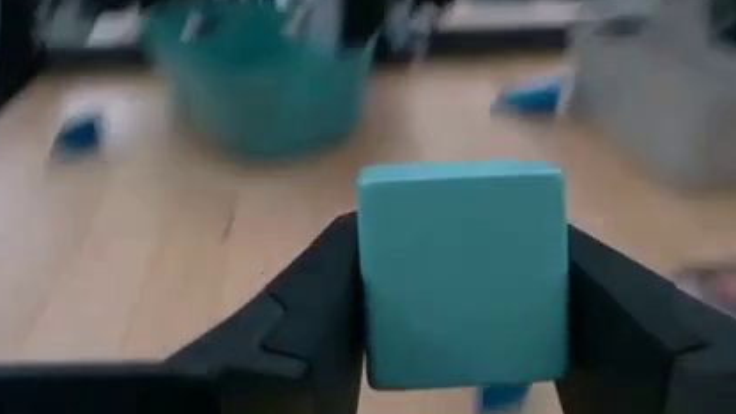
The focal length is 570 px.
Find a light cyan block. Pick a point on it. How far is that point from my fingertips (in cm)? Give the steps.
Where the fingertips would meet: at (458, 232), depth: about 10.9 cm
Light cyan block: at (462, 271), depth: about 7.9 cm
Ahead = object depth - fingertip depth = 7.9 - 10.9 = -3.0 cm
Right of the fingertips: about -0.2 cm
Down from the fingertips: about 0.0 cm
Total distance = sqrt(ahead^2 + right^2 + down^2) = sqrt((-3.0)^2 + (-0.2)^2 + 0.0^2) = 3.0 cm
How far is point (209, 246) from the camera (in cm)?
35.6
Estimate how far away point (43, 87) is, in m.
0.573
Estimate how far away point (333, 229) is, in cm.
9.4
